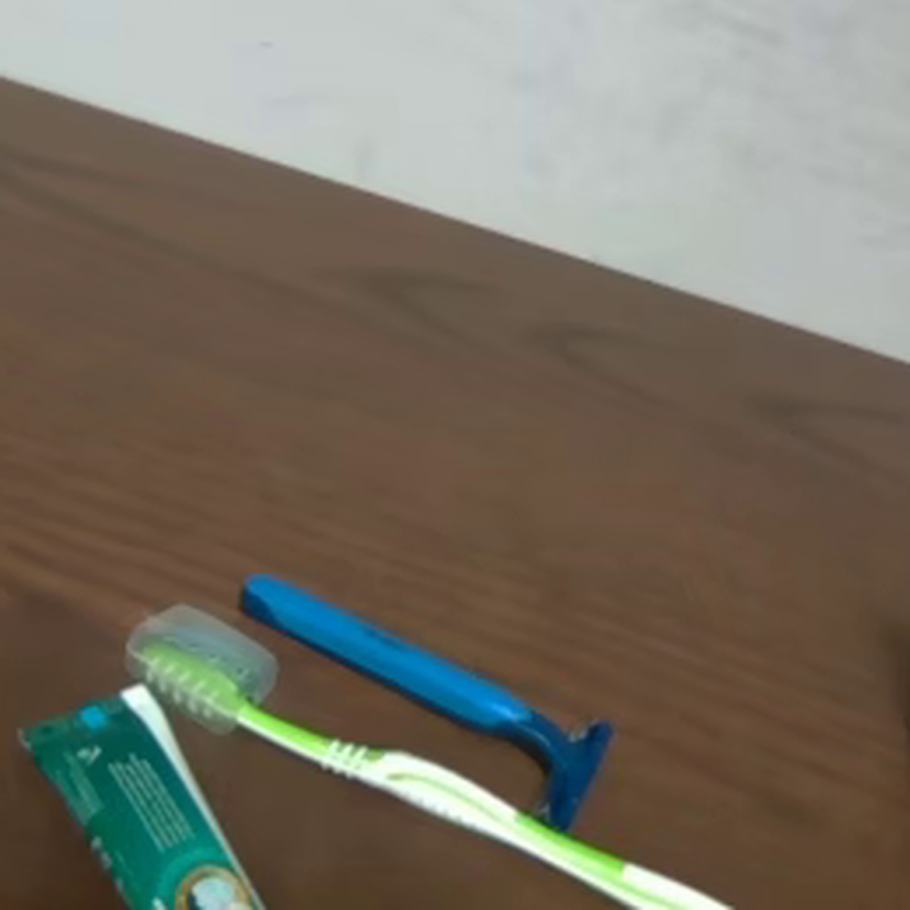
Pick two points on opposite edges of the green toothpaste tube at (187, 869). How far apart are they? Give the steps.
Physical size ~ 2.4 cm
Endpoints: (126, 903), (230, 846)
Size in the image = sqrt((230 - 126)**2 + (903 - 846)**2) = 119 px
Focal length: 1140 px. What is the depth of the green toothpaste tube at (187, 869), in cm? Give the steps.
Distance = focal length * physical size / size in the image = 1140 * 2.4 / 119 = 23.0 cm
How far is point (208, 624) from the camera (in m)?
0.314
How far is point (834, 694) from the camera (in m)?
0.382
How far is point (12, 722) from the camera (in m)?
0.281
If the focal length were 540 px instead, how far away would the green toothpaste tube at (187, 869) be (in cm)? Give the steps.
Distance = focal length * physical size / size in the image = 540 * 2.4 / 119 = 10.9 cm
